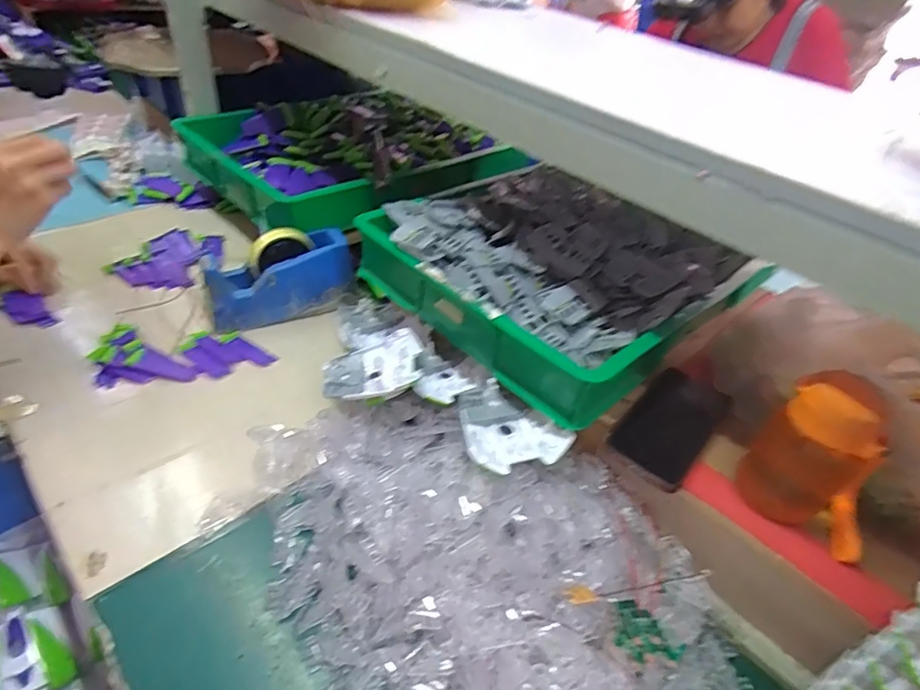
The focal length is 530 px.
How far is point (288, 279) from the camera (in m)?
0.697
